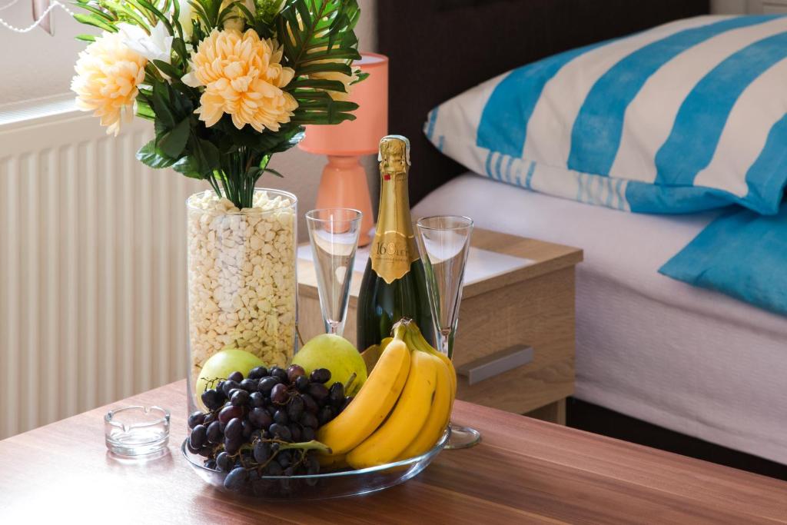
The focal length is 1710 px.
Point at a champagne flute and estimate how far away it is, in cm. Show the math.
Location: (446, 290)
Edges: (439, 216), (459, 447)
Span in pixels = sqrt((459 - 439)^2 + (447 - 216)^2) = 232 px
Actual span: about 24.9 cm
Distance from the camera = focal length * actual span / span in pixels = 1710 * 24.9 / 232 = 183.5 cm
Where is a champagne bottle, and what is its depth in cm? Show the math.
Location: (393, 256)
Edges: (388, 336), (396, 136)
Span in pixels = sqrt((396 - 388)^2 + (336 - 136)^2) = 200 px
Actual span: about 22.3 cm
Distance from the camera = focal length * actual span / span in pixels = 1710 * 22.3 / 200 = 190.7 cm
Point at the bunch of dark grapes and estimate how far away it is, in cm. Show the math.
Location: (265, 426)
Edges: (193, 453), (344, 388)
Span in pixels = sqrt((344 - 193)^2 + (453 - 388)^2) = 164 px
Actual span: about 16.6 cm
Distance from the camera = focal length * actual span / span in pixels = 1710 * 16.6 / 164 = 173.1 cm
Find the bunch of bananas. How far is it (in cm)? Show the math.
Location: (394, 404)
Edges: (349, 464), (436, 351)
Span in pixels = sqrt((436 - 349)^2 + (464 - 351)^2) = 143 px
Actual span: about 14.7 cm
Distance from the camera = focal length * actual span / span in pixels = 1710 * 14.7 / 143 = 175.8 cm
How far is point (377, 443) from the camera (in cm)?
175.9
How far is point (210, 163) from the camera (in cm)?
182.2
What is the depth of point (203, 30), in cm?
180.5
